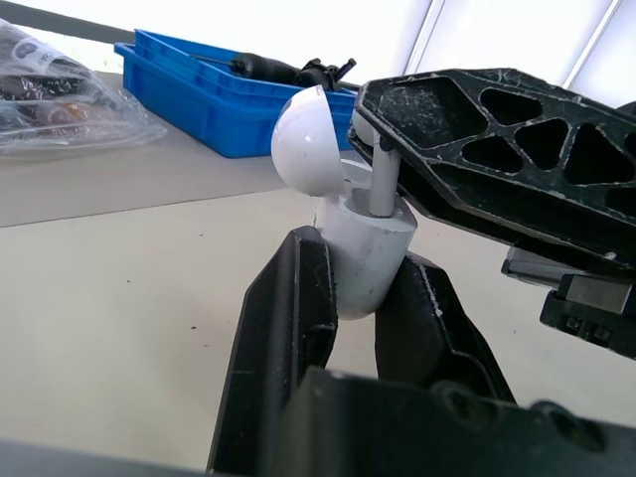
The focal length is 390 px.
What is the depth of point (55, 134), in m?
0.302
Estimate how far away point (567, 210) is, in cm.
6.0
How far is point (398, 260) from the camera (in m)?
0.078
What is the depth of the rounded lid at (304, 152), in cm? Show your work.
Real size ~ 1.9 cm
Edges: (293, 97), (314, 195)
Size in the image = sqrt((314 - 293)**2 + (195 - 97)**2) = 100 px
Depth = focal length * real size / size in the image = 390 * 1.9 / 100 = 7.4 cm
